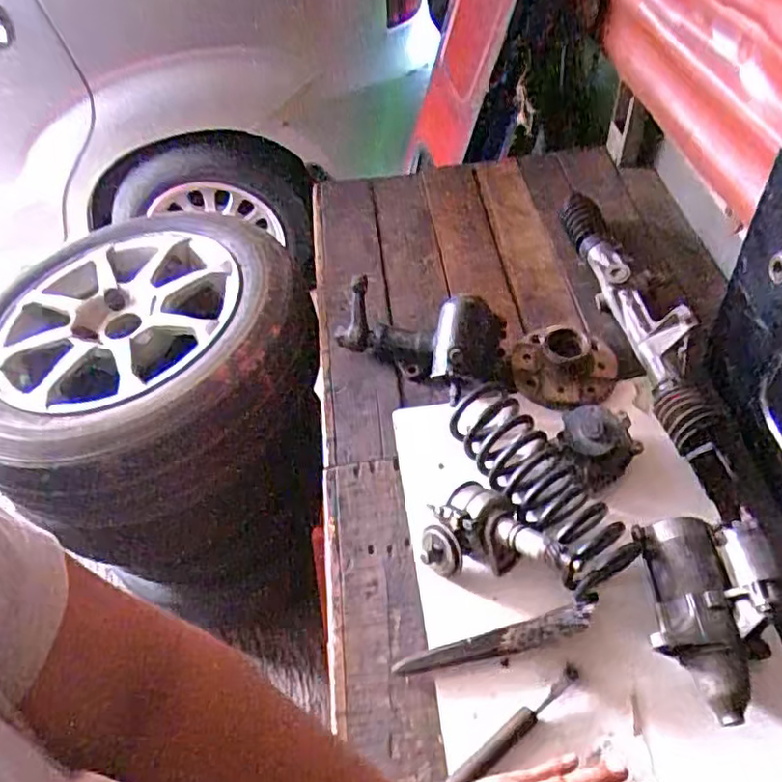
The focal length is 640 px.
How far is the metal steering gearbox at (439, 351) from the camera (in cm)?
89.4
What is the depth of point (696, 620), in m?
0.601
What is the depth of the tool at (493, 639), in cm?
65.9
